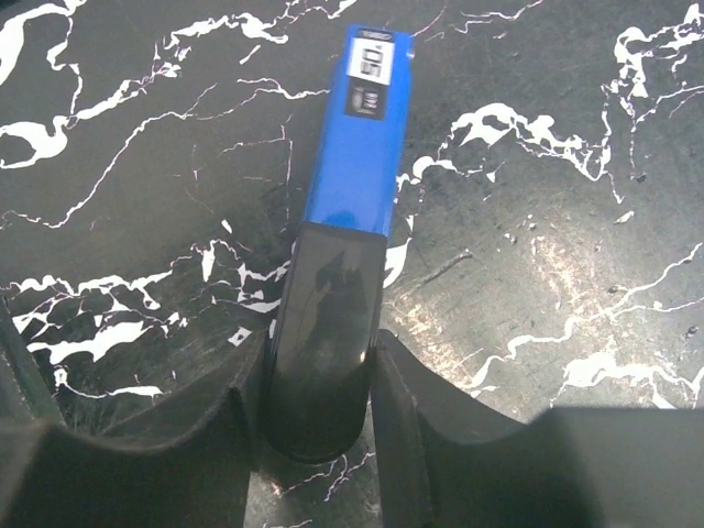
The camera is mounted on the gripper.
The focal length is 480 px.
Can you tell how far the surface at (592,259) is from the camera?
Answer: 19.5 centimetres.
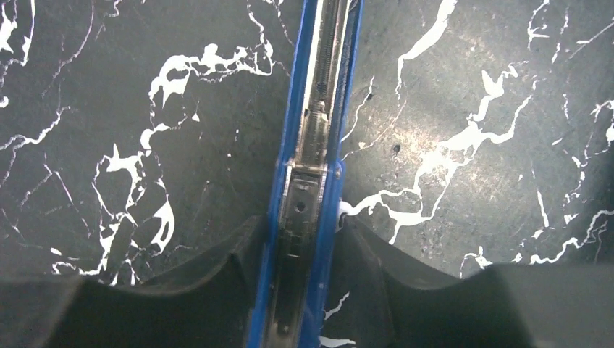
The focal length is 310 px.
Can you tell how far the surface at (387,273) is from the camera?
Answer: 7.4 centimetres.
